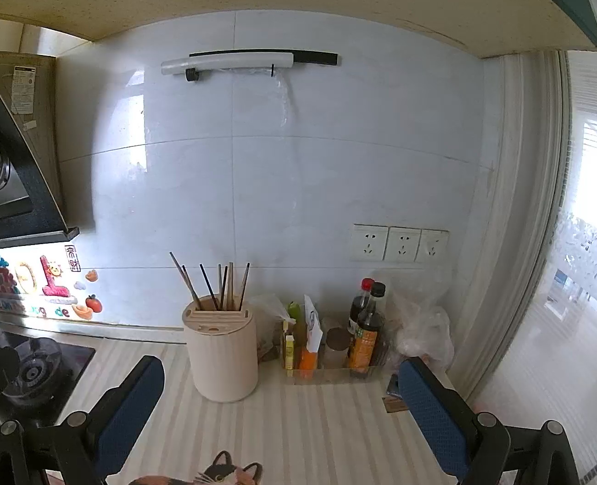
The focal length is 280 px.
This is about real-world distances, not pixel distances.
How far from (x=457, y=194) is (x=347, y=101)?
35.3 centimetres

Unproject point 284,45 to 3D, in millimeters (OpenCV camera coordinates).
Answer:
(-22, -405, 476)

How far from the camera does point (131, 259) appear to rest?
62.1 centimetres

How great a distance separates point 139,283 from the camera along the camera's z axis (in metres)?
0.648

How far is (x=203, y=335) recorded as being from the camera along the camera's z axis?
0.471 meters

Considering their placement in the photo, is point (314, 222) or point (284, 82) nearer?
point (284, 82)

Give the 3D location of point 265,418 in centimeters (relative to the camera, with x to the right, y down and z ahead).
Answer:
(-6.7, 37.2, 51.6)

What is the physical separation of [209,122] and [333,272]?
0.444 meters

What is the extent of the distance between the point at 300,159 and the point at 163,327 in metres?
0.577

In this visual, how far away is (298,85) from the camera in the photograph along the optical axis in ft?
1.682

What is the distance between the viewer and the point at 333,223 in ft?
2.082

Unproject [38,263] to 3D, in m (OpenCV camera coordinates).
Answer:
(-0.782, 0.031, 0.584)

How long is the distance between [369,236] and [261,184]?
27.3 centimetres

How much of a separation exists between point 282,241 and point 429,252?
37.9 cm

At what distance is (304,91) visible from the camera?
0.519m

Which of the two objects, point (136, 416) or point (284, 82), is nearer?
point (136, 416)

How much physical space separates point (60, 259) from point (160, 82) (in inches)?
21.83

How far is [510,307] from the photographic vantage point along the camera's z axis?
1.769 feet

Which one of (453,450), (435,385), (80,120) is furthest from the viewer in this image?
(80,120)

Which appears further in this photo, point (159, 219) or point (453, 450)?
point (159, 219)

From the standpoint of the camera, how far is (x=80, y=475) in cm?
3.3

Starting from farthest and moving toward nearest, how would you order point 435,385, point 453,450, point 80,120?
point 80,120 > point 435,385 > point 453,450

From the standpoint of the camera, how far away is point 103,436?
5.1 cm
